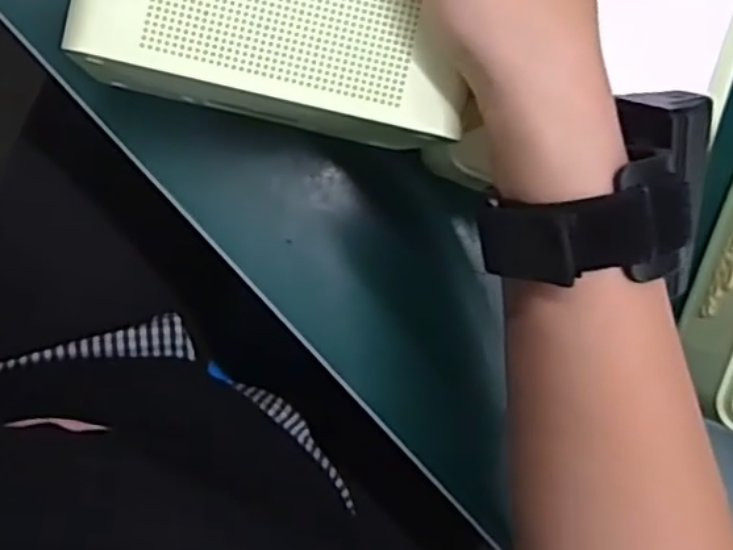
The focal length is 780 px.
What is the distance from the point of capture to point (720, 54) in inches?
13.17

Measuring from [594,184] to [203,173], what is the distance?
0.18 m

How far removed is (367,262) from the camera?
364 mm

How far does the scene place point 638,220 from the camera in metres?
0.24

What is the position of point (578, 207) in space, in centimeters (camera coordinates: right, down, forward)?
(5.9, -2.1, 22.9)

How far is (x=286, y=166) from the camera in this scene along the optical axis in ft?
1.14

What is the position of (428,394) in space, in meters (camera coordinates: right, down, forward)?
(0.026, 0.051, 0.376)

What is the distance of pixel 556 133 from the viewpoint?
229 mm

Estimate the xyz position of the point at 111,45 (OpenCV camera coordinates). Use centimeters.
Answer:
(-8.2, -7.4, 23.6)

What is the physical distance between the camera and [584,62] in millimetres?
236

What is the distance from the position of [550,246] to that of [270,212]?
15.4cm

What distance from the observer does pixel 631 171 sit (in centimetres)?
23.3

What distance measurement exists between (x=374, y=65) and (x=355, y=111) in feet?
0.05

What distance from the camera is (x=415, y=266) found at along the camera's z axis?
36.9 centimetres

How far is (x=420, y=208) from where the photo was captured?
1.192 feet

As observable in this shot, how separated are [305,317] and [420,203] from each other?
0.242 ft
